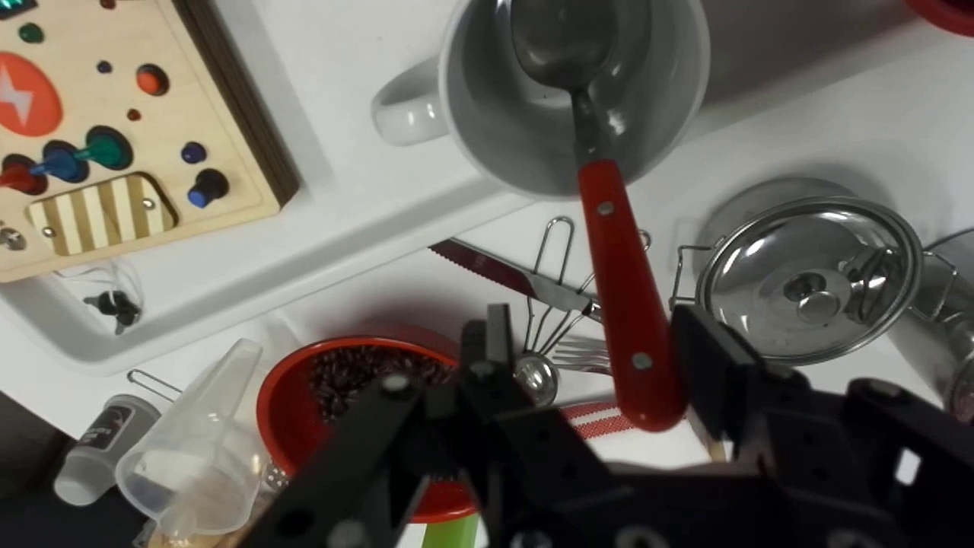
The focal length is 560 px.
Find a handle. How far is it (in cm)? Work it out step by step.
Pixel: (650, 394)
Endpoints: (600, 302), (656, 289)
Size in the image = sqrt((656 - 600)^2 + (302 - 289)^2) = 57 px
True size: about 1.5 cm
Distance = focal length * true size / size in the image = 560 * 1.5 / 57 = 14.7 cm
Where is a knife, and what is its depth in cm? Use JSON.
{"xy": [461, 253], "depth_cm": 32.1}
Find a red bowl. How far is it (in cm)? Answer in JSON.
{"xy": [292, 427], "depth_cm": 36.4}
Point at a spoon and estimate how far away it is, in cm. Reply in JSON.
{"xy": [563, 29], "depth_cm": 20.2}
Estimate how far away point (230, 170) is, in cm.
27.7
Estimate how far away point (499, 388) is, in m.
0.120
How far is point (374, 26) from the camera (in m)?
0.260
